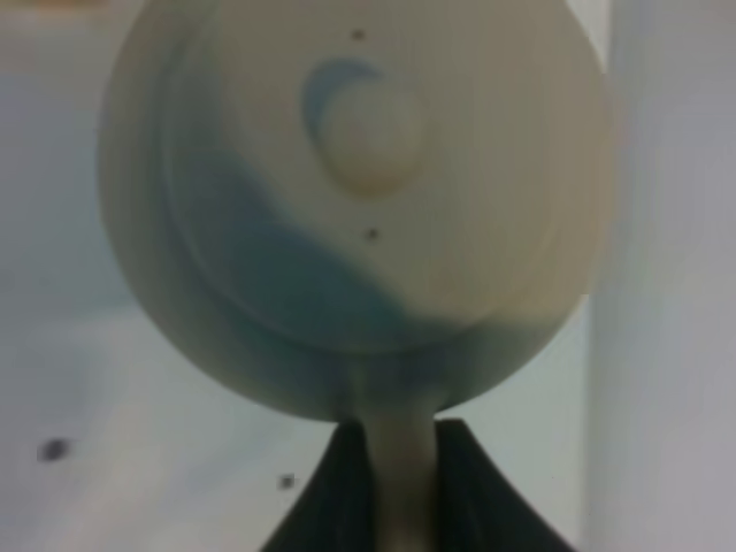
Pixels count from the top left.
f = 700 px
Question: From this vantage point, how far off is point <199, 458>, in centimeters? Answer in a sentence.
Answer: Measured from the camera, point <199, 458> is 26.7 centimetres away.

Question: From this vantage point, how far off is point <717, 439>, in centimeters? Answer in a sentence.
Answer: Measured from the camera, point <717, 439> is 49.1 centimetres away.

Question: From this vantage point, how far off is point <339, 522>, in centimeters? Answer in a sentence.
Answer: Measured from the camera, point <339, 522> is 8.5 centimetres away.

Question: From this vantage point, how far off is point <662, 381>, in centimeters? Answer in a sentence.
Answer: Measured from the camera, point <662, 381> is 50.4 centimetres away.

Question: From this vantage point, how far off is point <613, 386>, in centimeters? Answer in a sentence.
Answer: Measured from the camera, point <613, 386> is 52.1 centimetres away.

Question: From this vantage point, how far off is point <58, 454>, in centimeters? Answer in a sentence.
Answer: Measured from the camera, point <58, 454> is 22.3 centimetres away.

Question: How far apart are point <662, 381> and point <190, 495> in real space, point to point, in centimeters? Answer in a sentence.
Answer: The 3D distance between point <662, 381> and point <190, 495> comes to 36.3 centimetres.

Question: What's the z-distance of point <190, 495> from the camera, in centimeters? Answer in a sentence.
Answer: Point <190, 495> sits 27.0 centimetres from the camera.

